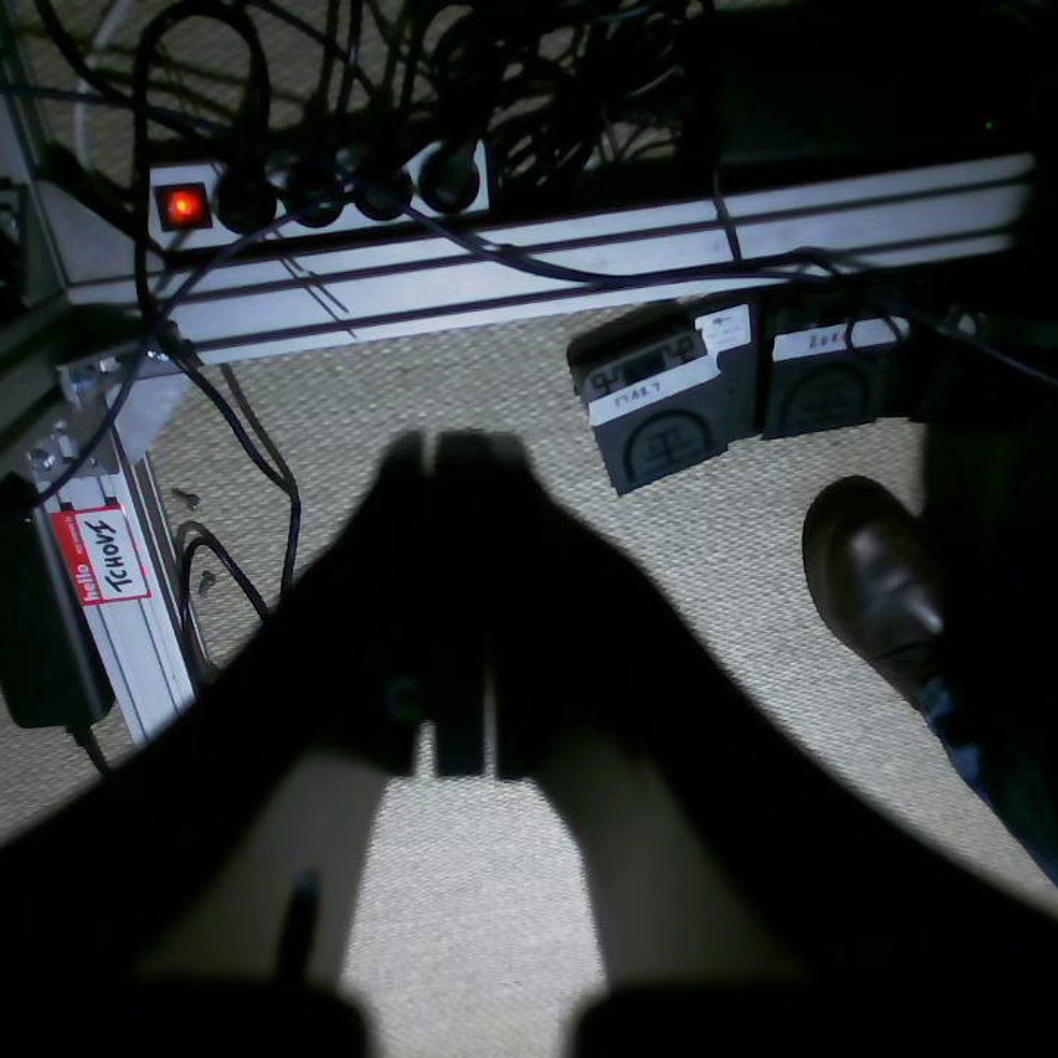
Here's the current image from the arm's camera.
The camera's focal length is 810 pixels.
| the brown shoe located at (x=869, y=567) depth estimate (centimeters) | 70.0 |
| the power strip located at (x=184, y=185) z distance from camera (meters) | 0.477 |
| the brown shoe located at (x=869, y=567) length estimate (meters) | 0.212 |
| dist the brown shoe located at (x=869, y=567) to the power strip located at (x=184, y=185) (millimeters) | 609 |
